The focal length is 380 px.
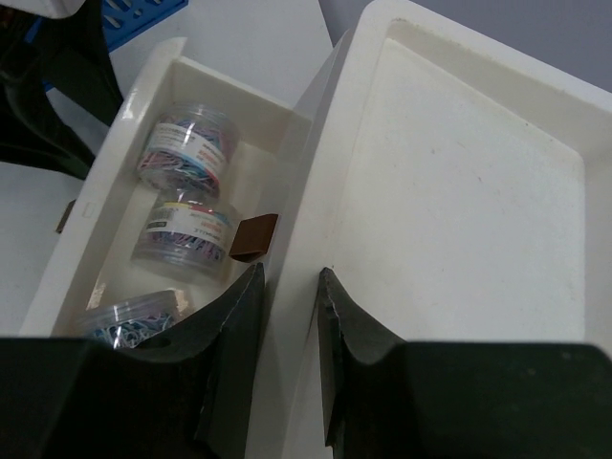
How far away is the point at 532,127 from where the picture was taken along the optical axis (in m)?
0.222

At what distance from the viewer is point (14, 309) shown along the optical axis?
0.296m

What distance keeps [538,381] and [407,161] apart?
167mm

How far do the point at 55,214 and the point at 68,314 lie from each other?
152mm

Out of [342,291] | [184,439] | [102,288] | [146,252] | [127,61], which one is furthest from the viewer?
[127,61]

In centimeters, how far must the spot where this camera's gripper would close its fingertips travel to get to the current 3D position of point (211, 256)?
10.8

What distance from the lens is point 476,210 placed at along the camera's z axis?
195 mm

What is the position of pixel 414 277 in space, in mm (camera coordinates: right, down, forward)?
(50, 20, 174)

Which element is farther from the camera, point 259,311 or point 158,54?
point 158,54

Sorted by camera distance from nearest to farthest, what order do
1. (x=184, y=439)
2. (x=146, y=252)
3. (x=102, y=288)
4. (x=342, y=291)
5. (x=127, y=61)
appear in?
(x=184, y=439) → (x=342, y=291) → (x=146, y=252) → (x=102, y=288) → (x=127, y=61)

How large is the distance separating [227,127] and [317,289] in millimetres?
180

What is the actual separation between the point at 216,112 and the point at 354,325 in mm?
226

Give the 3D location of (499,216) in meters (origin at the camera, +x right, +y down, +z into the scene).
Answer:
(0.103, -0.010, 0.198)

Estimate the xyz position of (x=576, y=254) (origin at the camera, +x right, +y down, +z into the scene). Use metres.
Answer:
(0.152, 0.011, 0.209)

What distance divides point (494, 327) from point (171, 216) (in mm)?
195

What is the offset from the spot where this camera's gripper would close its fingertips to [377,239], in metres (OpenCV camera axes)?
(0.039, -0.015, 0.024)

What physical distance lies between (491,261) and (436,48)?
0.118 metres

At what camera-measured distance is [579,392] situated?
3.1 centimetres

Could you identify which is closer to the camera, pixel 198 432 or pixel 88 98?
pixel 198 432

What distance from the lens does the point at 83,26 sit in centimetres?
21.2

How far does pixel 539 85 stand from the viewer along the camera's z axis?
0.205 m

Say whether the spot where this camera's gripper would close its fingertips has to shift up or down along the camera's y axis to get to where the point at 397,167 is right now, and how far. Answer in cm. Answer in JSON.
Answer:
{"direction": "up", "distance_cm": 5.0}

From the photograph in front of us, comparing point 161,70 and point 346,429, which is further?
point 161,70

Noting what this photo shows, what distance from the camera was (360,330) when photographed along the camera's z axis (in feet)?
0.281

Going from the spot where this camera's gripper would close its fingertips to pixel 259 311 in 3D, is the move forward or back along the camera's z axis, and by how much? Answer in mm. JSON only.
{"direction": "back", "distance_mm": 21}

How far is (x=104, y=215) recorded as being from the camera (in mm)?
225

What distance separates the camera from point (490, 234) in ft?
0.636
